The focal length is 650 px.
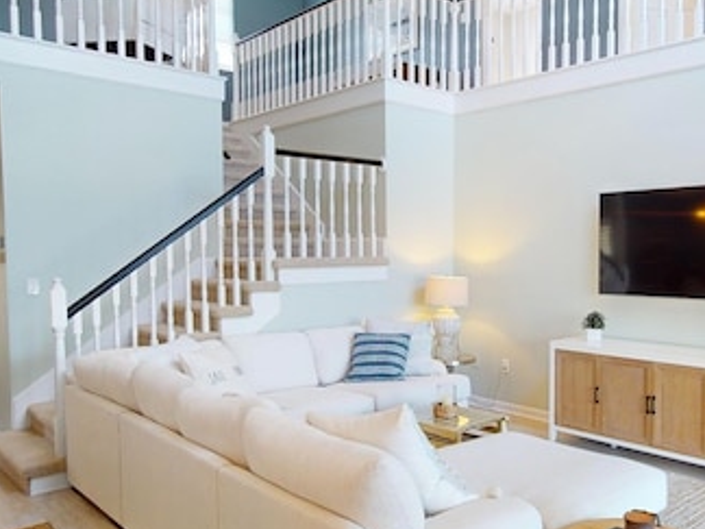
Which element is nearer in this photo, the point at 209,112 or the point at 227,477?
the point at 227,477

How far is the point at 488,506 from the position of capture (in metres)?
2.21

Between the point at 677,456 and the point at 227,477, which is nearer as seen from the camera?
the point at 227,477

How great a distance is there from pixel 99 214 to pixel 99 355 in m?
1.84

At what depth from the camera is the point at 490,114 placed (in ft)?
19.6

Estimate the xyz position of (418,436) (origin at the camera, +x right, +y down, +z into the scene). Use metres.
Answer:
(0.24, 0.61, 2.28)

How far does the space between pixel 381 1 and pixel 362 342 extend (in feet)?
10.6

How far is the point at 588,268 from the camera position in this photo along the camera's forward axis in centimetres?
513

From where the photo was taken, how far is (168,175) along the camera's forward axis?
6.13 m

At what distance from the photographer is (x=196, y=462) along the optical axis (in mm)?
2780

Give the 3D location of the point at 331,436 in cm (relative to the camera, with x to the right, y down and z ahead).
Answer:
(-6, 60, 228)

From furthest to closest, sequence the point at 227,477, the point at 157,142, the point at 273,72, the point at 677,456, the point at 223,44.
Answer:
1. the point at 223,44
2. the point at 273,72
3. the point at 157,142
4. the point at 677,456
5. the point at 227,477

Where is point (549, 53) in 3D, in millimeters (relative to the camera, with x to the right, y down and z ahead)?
(1724, -1848, 5499)

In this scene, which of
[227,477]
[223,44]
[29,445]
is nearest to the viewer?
[227,477]

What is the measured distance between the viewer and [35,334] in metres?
5.52

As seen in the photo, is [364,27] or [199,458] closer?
[199,458]

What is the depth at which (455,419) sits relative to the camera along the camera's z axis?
4.13 meters

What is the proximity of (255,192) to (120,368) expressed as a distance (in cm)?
298

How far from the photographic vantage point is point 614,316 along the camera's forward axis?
492cm

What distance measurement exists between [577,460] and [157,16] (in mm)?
5086

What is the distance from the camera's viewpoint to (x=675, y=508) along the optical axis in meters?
3.41

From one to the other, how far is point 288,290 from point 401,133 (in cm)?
184

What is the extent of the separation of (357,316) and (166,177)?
2050 millimetres
